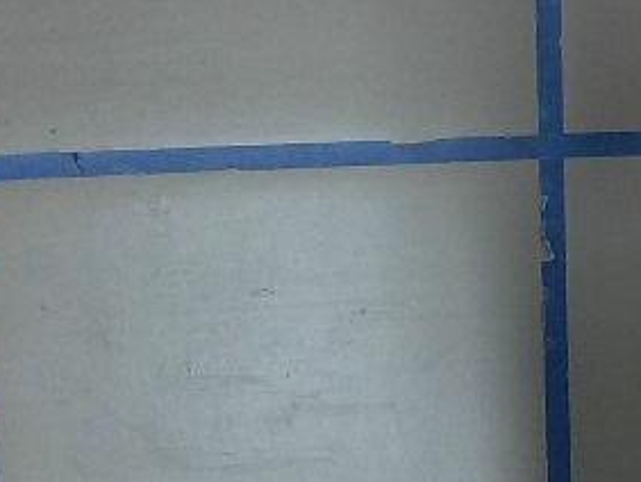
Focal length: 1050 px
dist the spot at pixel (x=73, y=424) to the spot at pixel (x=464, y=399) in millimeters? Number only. 163
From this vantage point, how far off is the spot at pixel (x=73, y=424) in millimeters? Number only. 462
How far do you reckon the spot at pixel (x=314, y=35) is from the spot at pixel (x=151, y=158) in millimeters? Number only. 82
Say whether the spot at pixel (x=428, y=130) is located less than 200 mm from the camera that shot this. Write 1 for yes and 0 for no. 0
